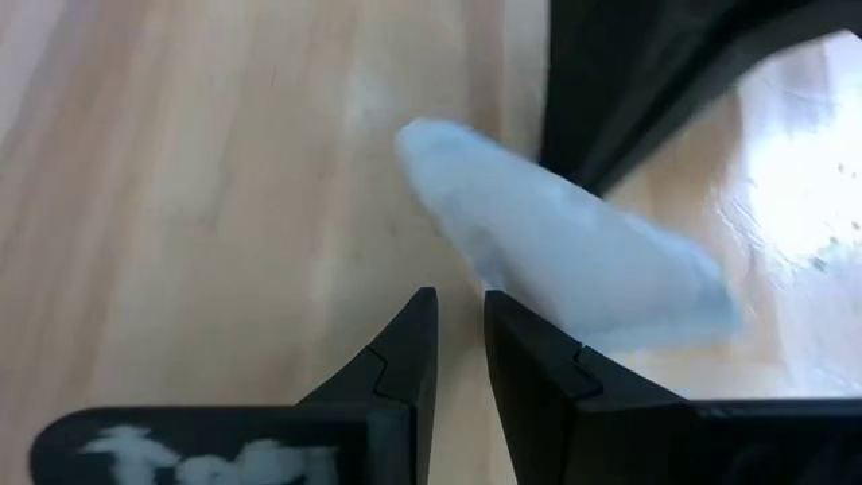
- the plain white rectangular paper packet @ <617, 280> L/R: right
